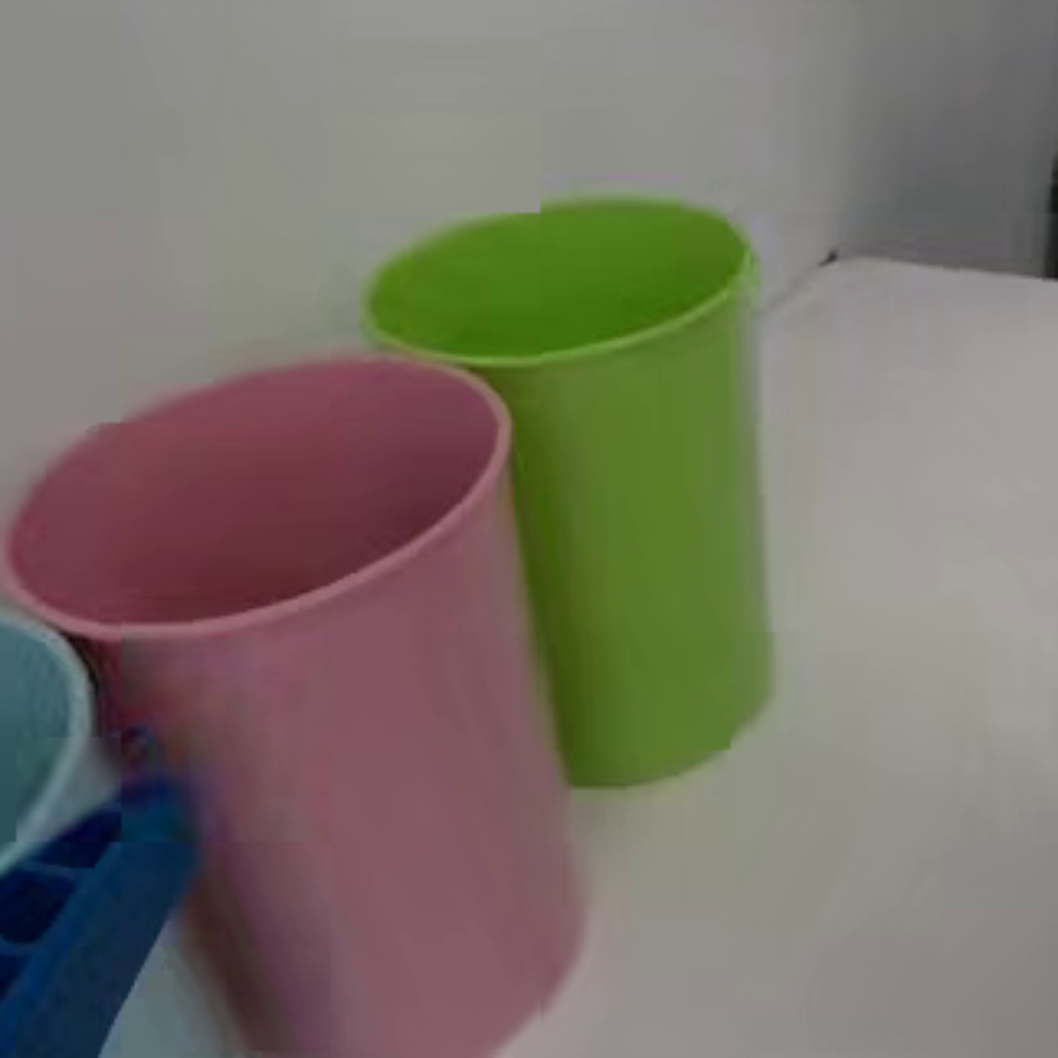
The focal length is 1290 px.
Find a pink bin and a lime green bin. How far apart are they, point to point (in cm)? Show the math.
Pink bin: pixel (335, 623), depth ~ 35.7 cm
Lime green bin: pixel (623, 368), depth ~ 47.0 cm
Difference in the image plane ~ 10.6 cm
Depth difference = 47.0 - 35.7 = 11.3 cm
Distance = sqrt(difference in the image plane**2 + depth difference**2) = sqrt(10.6**2 + 11.3**2) = 15.5 cm
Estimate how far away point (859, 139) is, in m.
1.051
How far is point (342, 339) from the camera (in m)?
0.628
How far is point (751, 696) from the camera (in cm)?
59.1
